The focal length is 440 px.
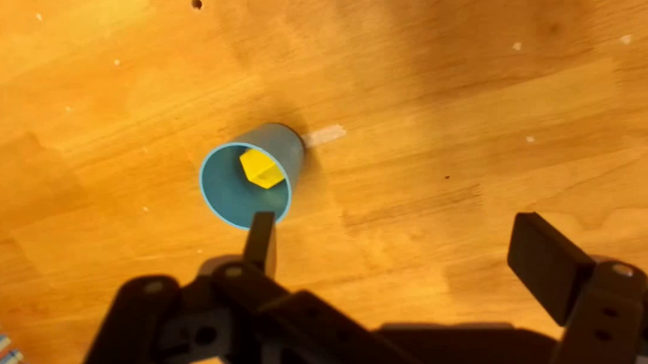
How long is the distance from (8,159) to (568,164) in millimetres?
593

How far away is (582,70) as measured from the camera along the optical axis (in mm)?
338

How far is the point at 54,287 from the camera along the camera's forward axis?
23.25 inches

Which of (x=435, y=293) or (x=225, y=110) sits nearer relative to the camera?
(x=225, y=110)

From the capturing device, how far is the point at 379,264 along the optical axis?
458mm

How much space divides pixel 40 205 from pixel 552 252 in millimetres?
573

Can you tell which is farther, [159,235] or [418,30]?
[159,235]

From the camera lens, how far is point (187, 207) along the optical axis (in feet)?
1.575

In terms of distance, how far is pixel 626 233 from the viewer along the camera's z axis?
1.276 feet

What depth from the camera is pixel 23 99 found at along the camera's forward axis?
466mm

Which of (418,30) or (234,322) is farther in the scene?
(418,30)

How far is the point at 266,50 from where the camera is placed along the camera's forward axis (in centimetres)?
38.4

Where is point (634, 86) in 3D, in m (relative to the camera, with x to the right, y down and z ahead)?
(0.235, -0.072, 0.336)

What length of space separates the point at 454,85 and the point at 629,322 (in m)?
0.298

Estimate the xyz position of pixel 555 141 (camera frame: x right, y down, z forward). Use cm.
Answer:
(19.2, -3.3, 36.6)

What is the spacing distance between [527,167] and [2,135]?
556mm

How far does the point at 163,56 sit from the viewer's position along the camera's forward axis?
409mm

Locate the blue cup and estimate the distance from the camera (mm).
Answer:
(234, 188), 393 mm
